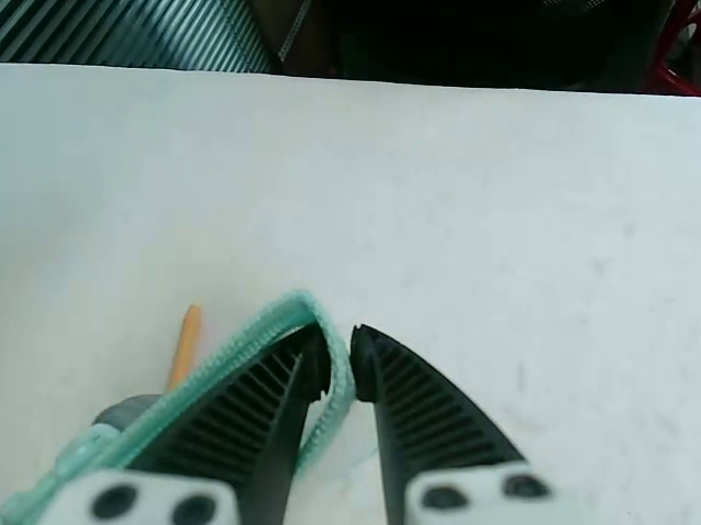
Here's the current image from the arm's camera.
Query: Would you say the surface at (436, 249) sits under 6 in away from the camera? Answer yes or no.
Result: no
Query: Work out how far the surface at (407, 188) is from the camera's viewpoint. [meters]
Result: about 0.332 m
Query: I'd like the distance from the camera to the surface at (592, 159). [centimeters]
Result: about 31.8 cm
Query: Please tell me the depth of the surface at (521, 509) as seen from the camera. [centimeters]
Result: about 7.3 cm
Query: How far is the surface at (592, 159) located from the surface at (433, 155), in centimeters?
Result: about 9.9 cm
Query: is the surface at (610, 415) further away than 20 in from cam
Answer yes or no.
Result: no
